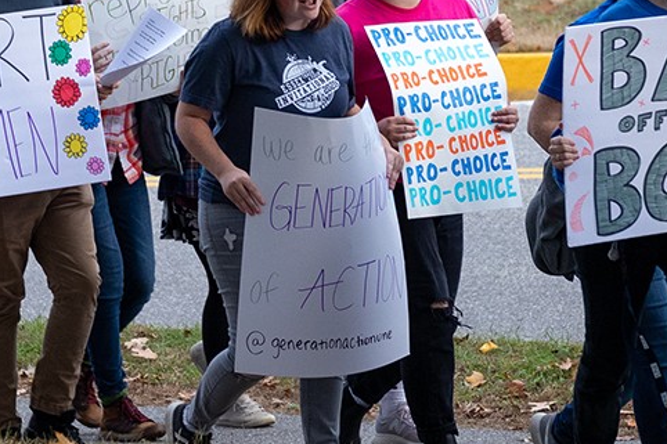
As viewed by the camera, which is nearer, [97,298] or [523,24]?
[97,298]

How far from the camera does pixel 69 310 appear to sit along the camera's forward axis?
13.4 metres

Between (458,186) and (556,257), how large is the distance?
728 millimetres

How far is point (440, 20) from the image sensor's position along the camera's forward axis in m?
13.2

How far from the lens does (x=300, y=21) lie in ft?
40.9

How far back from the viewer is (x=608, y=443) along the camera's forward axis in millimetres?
11919

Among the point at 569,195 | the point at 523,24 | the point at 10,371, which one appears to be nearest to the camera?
the point at 569,195

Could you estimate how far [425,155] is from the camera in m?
13.0

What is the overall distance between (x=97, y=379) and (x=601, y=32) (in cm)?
391

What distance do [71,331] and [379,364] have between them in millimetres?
1313

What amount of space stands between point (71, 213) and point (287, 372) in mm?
1284

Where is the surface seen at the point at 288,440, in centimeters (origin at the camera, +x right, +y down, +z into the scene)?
(-16, 80, 1477)

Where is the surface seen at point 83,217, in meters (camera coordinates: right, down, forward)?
(-0.84, -0.01, 13.55)

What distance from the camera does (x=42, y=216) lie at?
1348 cm

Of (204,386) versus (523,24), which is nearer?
(204,386)

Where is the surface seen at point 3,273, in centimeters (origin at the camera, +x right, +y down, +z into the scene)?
(-110, 17, 1336)

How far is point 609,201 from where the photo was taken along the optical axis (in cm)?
1152

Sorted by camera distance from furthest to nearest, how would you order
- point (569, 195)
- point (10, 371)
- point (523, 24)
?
point (523, 24)
point (10, 371)
point (569, 195)

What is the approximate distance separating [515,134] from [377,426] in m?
12.4

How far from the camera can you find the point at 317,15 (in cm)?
1250

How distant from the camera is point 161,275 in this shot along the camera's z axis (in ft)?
67.6

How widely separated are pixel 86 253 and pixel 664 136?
246 cm

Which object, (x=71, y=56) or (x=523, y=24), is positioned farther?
(x=523, y=24)
